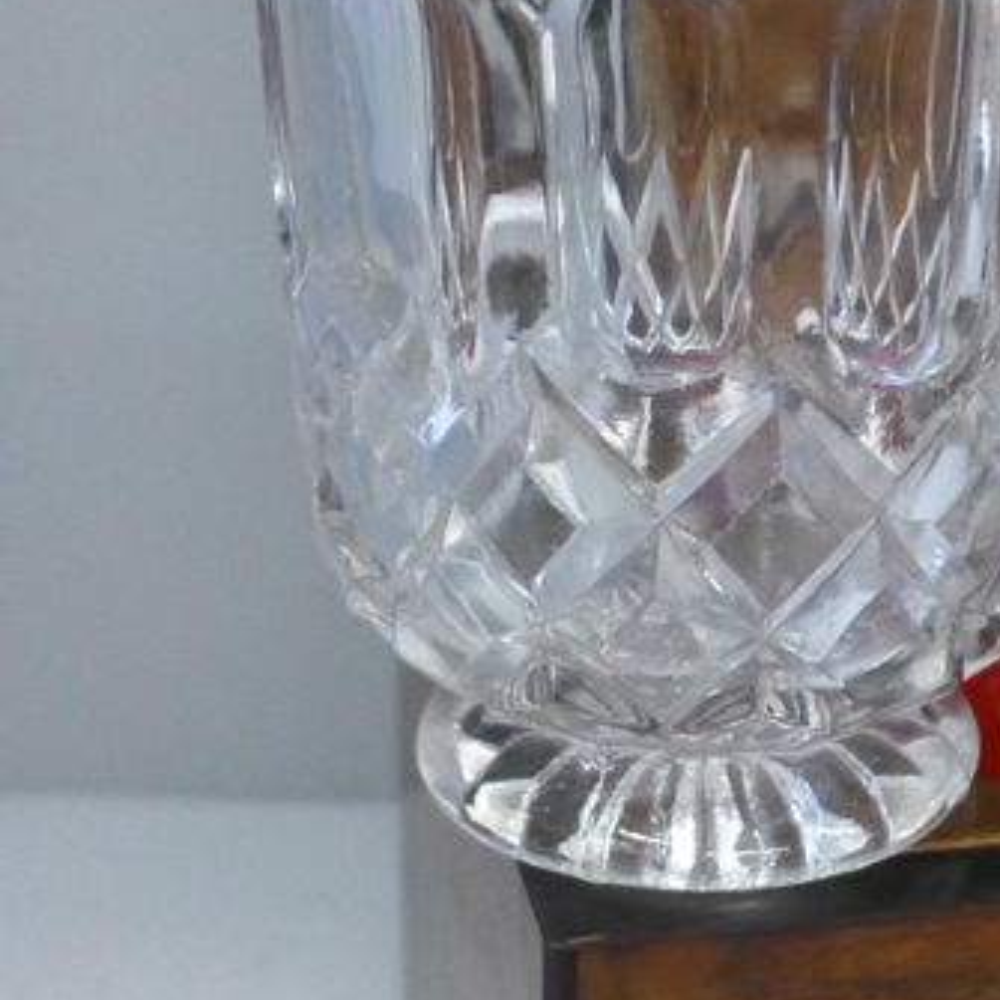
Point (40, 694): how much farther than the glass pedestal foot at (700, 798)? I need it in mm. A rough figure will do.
161 mm

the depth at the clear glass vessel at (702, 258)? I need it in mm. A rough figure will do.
327 mm

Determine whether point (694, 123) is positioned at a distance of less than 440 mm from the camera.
yes

